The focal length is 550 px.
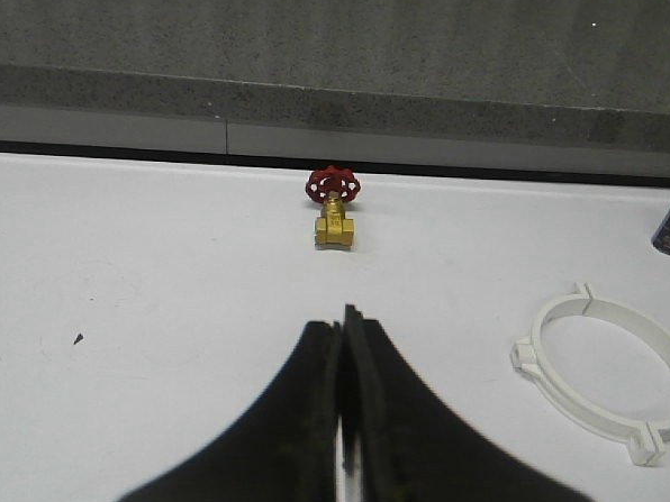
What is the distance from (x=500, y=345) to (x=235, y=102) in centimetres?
32.6

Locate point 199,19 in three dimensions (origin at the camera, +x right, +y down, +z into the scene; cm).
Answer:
(-15.3, -26.1, 61.7)

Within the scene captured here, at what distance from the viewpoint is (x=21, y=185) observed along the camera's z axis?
52.4 cm

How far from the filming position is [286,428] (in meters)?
0.08

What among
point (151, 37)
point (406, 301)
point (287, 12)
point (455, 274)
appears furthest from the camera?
point (287, 12)

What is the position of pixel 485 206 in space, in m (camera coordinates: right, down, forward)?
(0.154, -0.046, 0.564)

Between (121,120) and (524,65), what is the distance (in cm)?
42.7

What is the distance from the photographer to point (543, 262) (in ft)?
1.66

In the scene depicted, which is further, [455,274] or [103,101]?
[103,101]

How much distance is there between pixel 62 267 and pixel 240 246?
0.466ft

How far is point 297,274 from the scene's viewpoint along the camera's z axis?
46.9cm

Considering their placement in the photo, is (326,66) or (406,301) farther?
(326,66)

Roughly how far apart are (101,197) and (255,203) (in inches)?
5.62

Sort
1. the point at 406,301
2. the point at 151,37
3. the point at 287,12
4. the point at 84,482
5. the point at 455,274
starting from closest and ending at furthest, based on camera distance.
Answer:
1. the point at 84,482
2. the point at 406,301
3. the point at 455,274
4. the point at 151,37
5. the point at 287,12

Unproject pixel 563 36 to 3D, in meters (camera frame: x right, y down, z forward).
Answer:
(0.283, -0.266, 0.675)

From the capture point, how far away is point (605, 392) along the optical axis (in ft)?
1.34

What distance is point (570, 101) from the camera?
1.770 ft

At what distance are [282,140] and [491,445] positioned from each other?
52.2 centimetres

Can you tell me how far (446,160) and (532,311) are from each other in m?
0.20

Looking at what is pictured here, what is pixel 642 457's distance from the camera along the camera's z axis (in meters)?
0.36

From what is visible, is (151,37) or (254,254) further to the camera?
(151,37)

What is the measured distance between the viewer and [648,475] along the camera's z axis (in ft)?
1.19

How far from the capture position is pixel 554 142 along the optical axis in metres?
0.57
